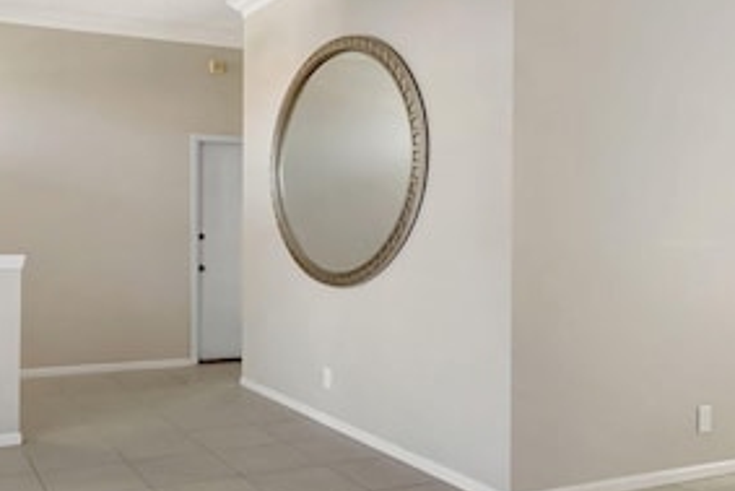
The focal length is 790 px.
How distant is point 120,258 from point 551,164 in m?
4.17

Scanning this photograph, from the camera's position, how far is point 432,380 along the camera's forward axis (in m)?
3.95

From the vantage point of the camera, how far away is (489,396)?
11.8 feet

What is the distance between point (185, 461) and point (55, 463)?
0.67m

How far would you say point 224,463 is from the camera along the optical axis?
4.01 m

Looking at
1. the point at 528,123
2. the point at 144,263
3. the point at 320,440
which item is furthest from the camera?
the point at 144,263

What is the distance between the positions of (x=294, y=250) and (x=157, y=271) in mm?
2090

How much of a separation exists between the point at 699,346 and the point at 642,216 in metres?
0.72

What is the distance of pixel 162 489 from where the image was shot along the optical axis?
359 centimetres

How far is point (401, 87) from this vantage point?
4140mm

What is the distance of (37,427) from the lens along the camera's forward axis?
182 inches

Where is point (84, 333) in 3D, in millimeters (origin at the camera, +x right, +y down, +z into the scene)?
(-2380, 739, 6363)

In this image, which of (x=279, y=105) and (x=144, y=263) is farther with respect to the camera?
(x=144, y=263)

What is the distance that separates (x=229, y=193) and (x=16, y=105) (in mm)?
2007

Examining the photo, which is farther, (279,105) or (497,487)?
(279,105)

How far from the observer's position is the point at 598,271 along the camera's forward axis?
371 centimetres

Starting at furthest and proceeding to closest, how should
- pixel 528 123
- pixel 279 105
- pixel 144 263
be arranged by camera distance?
pixel 144 263
pixel 279 105
pixel 528 123

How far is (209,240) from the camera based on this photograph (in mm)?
7026

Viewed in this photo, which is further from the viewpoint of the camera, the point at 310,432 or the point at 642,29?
the point at 310,432

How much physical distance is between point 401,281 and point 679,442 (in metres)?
1.50

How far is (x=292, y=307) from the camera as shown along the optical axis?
17.2 feet

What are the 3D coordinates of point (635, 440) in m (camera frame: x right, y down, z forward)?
(1.20, 0.90, 3.85)

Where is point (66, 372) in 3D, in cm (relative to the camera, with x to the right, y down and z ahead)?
(-249, 105, 625)
